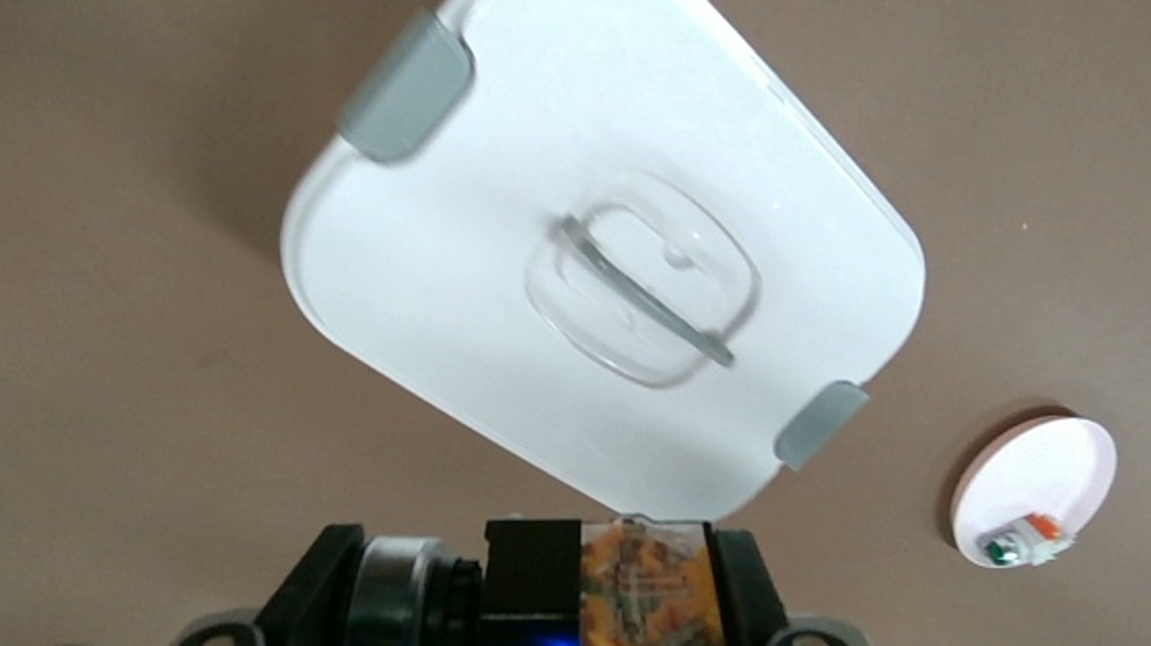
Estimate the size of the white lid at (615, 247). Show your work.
True size ≈ 23.5 cm
Opposite edges: (471, 426), (762, 66)
Size in pixels = √((762 − 471)² + (426 − 66)²) = 463 px
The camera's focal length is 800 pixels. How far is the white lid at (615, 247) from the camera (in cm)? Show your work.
Depth = focal length × true size / size in pixels = 800 × 23.5 / 463 = 40.6 cm
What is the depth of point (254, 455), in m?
0.570
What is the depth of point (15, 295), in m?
0.481
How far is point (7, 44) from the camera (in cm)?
42.7
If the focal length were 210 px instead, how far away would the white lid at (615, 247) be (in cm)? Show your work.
Depth = focal length × true size / size in pixels = 210 × 23.5 / 463 = 10.7 cm
